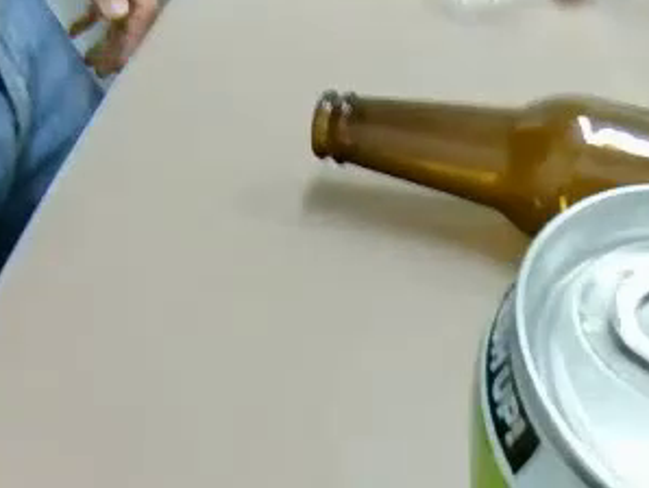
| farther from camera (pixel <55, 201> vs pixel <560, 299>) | Pixel <55, 201>. |
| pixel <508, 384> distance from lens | 7.1 centimeters. |
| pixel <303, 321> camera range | 24.9 centimeters. |
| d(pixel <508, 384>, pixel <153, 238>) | 22.7 centimeters. |
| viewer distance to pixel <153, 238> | 28.3 centimeters. |
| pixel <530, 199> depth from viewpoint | 25.4 centimeters. |
